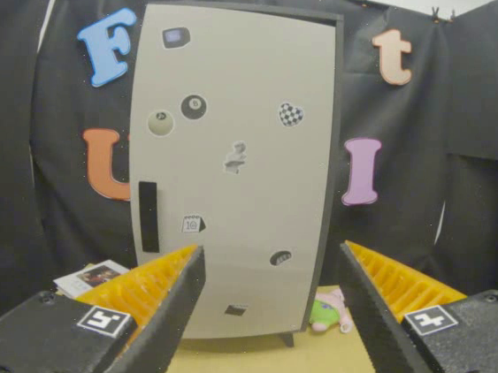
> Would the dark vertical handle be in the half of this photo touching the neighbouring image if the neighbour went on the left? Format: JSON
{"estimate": "yes"}
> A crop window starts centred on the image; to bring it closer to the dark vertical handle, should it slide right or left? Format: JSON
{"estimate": "left"}
